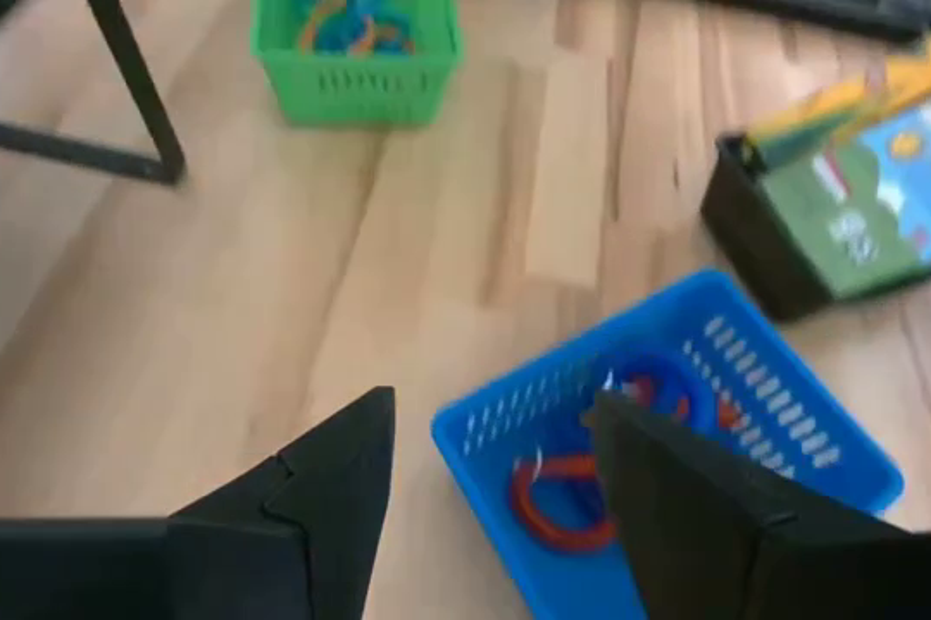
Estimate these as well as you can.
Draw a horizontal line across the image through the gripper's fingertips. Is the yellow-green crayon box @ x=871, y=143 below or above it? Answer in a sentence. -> The yellow-green crayon box @ x=871, y=143 appears above the gripper's fingertips in the image.
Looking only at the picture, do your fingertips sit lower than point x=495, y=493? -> No.
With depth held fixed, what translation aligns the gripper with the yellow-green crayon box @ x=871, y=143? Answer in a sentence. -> Centering the claw on the yellow-green crayon box @ x=871, y=143 means moving it 0.195 metres to the right and 0.038 metres up.
